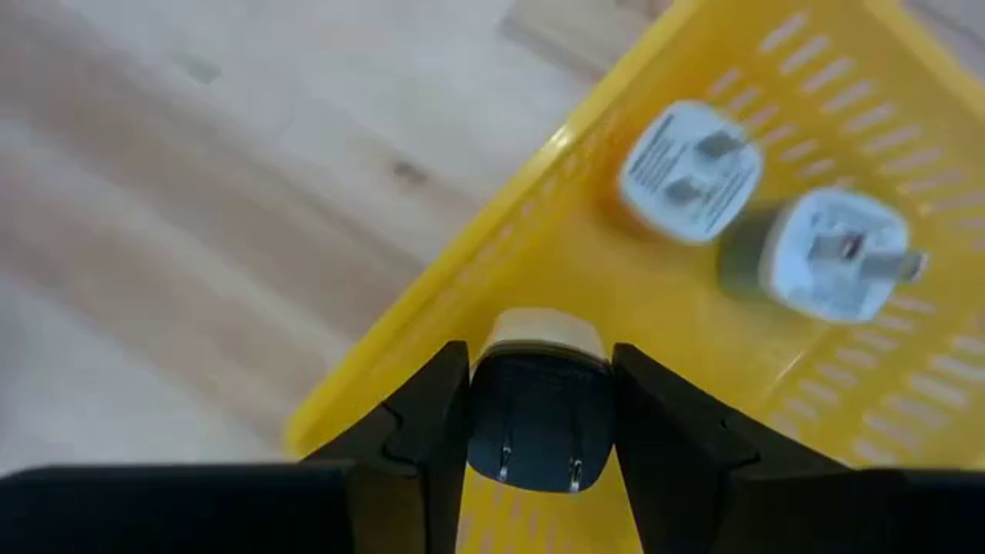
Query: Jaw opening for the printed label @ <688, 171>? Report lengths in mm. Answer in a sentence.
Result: That'd be about 30 millimetres.
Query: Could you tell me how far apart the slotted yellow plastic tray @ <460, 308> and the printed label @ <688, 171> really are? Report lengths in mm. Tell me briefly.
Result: Somewhere around 78 millimetres.
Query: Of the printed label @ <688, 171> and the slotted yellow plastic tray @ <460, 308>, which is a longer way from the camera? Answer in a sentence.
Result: The slotted yellow plastic tray sits farther back.
